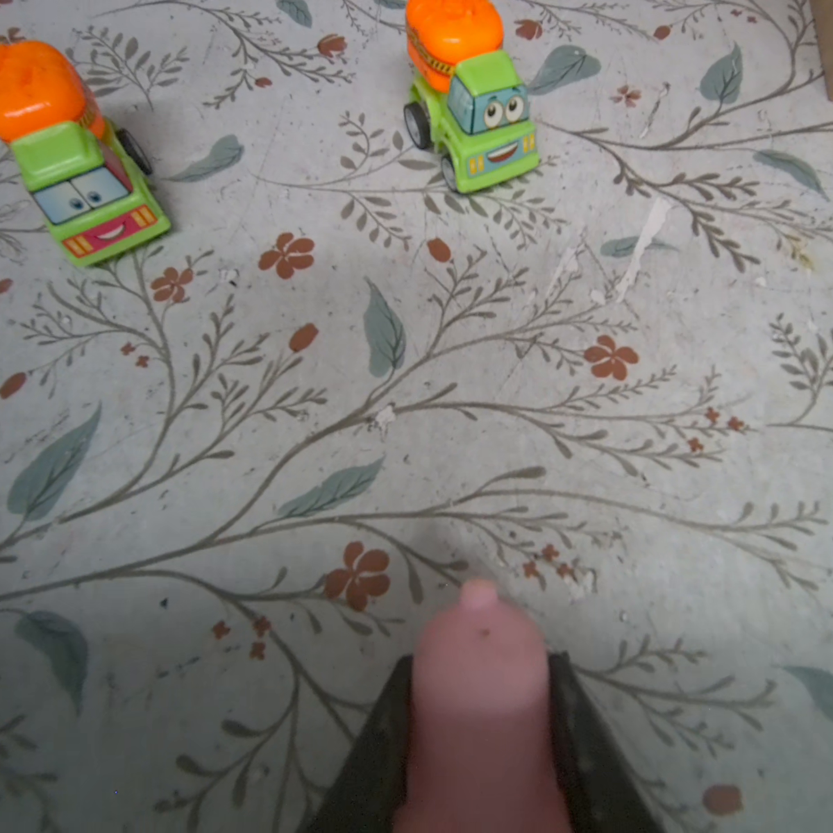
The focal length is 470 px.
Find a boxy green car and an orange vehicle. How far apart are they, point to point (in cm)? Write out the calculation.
Boxy green car: at (473, 123), depth ~ 13.5 cm
Orange vehicle: at (84, 166), depth ~ 12.7 cm
Offset across the image ~ 10.7 cm
Depth offset = 13.5 - 12.7 = 0.8 cm
Total distance = sqrt(offset across the image**2 + depth offset**2) = sqrt(10.7**2 + 0.8**2) = 10.7 cm
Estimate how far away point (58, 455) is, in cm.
12.7
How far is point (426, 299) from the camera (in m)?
0.14
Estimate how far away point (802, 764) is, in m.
0.10
